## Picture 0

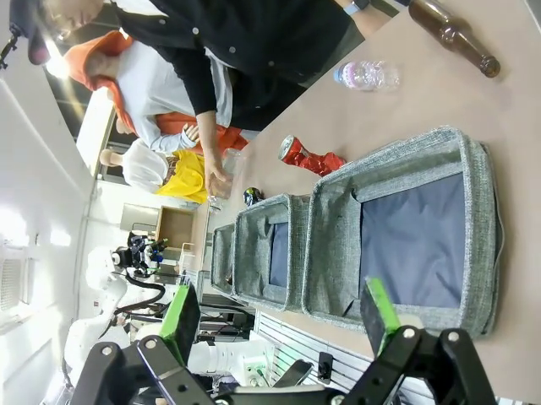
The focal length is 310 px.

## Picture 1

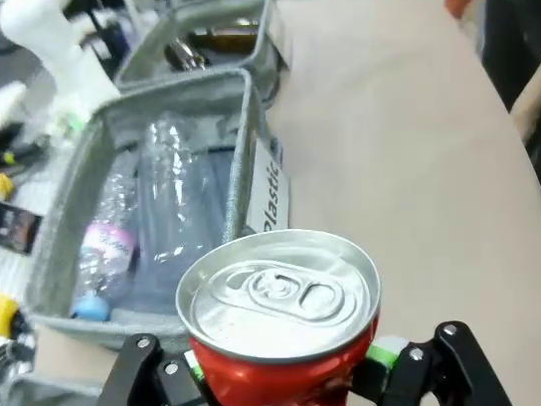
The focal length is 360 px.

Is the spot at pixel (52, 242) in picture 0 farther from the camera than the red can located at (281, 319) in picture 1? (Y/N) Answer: Y.
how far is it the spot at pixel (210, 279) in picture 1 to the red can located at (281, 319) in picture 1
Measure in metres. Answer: Approx. 0.04 metres.
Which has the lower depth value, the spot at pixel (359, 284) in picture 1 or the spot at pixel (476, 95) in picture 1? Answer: The spot at pixel (359, 284) in picture 1.
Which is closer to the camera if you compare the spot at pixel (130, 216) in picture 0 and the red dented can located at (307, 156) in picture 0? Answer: The red dented can located at (307, 156) in picture 0.
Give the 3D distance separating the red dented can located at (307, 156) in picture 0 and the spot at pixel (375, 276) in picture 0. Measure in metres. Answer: Approx. 0.24 metres.
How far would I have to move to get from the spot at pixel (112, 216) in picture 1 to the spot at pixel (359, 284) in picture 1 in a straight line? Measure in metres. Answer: Approx. 0.32 metres.
